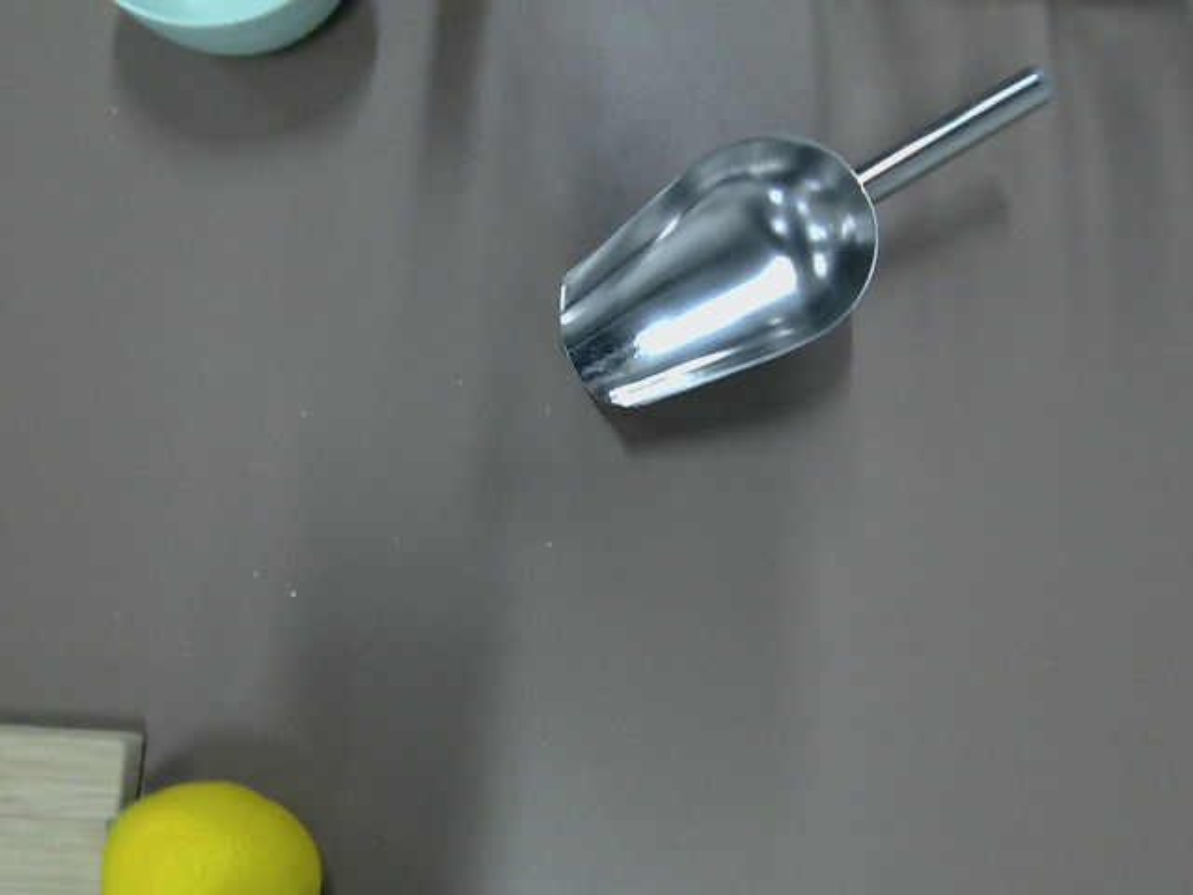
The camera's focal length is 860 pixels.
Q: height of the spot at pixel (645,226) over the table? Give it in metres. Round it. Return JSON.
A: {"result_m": 0.03}
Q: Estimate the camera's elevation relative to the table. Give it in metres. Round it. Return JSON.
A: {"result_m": 0.40}
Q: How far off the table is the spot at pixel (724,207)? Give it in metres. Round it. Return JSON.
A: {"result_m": 0.03}
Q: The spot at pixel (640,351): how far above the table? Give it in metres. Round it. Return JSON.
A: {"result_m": 0.02}
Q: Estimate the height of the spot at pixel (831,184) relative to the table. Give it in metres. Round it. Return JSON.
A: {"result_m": 0.04}
